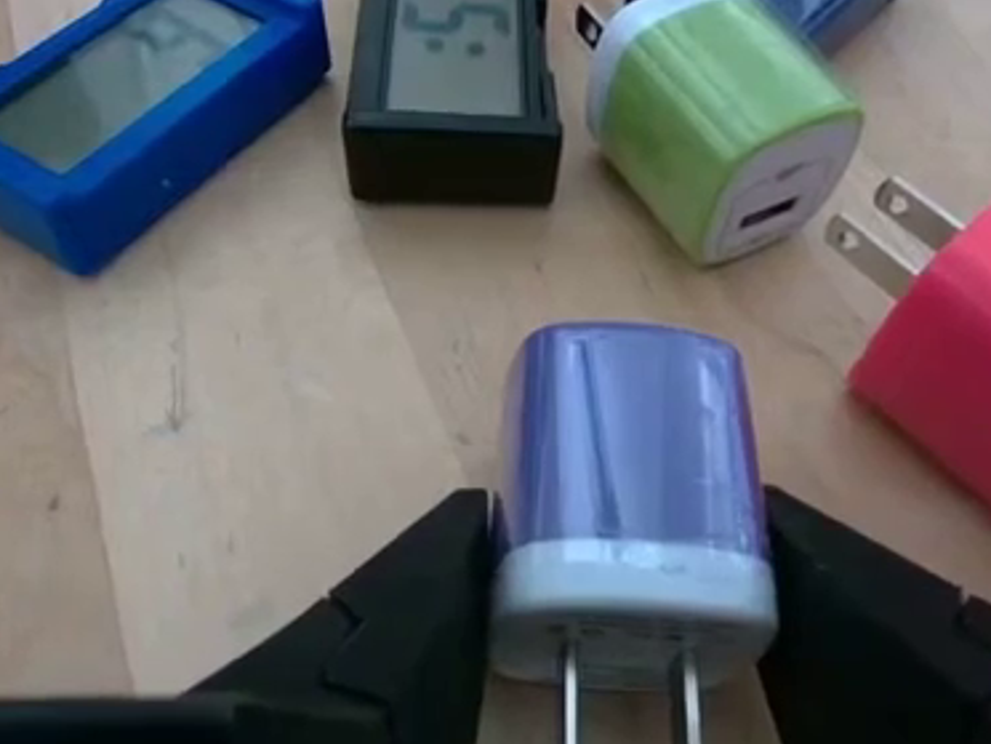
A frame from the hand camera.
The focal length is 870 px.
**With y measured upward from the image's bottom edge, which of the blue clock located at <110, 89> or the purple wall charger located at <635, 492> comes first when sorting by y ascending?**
the purple wall charger

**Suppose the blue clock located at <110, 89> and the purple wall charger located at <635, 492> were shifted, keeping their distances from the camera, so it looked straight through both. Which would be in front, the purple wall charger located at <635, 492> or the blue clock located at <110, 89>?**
the purple wall charger

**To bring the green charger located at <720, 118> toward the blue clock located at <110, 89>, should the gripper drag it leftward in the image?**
yes

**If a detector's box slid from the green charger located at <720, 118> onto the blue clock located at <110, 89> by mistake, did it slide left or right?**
left

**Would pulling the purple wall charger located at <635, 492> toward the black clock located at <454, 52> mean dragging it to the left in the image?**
yes

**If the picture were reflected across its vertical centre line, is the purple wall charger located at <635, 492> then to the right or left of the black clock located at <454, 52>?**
left

